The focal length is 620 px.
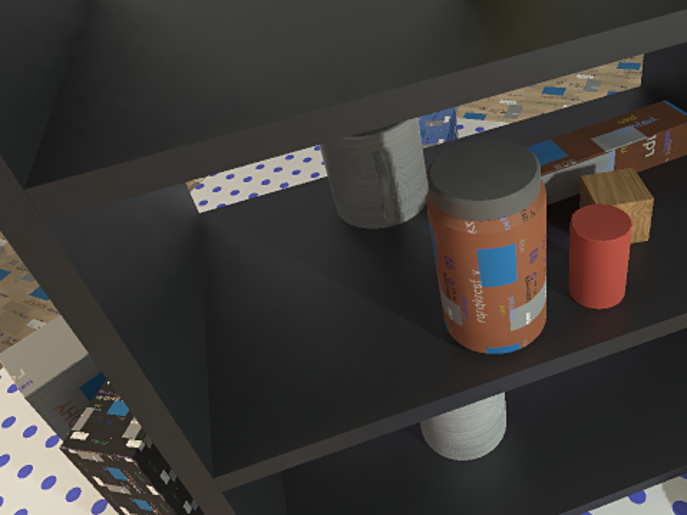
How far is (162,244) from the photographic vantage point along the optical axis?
0.45 metres

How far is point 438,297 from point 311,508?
0.27 m

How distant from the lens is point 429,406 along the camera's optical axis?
413 mm

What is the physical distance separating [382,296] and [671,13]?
11.45 inches

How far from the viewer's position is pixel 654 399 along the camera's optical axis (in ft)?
2.02

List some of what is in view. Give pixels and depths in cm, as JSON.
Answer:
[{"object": "mug", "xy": [360, 180], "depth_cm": 51.8}, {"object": "cylinder", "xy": [598, 256], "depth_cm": 40.0}, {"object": "box", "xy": [614, 147], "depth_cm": 50.9}]

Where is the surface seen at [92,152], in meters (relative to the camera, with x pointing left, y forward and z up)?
(0.105, 0.272, 0.045)

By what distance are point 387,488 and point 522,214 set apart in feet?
1.21

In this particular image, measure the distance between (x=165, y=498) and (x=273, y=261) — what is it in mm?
213

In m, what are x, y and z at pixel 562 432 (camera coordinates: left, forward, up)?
(-0.219, 0.615, -0.174)

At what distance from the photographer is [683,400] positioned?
609 mm

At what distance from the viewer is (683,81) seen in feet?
1.85

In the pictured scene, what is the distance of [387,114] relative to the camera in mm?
270

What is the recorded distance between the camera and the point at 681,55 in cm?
55.4

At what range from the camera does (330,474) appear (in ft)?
2.11
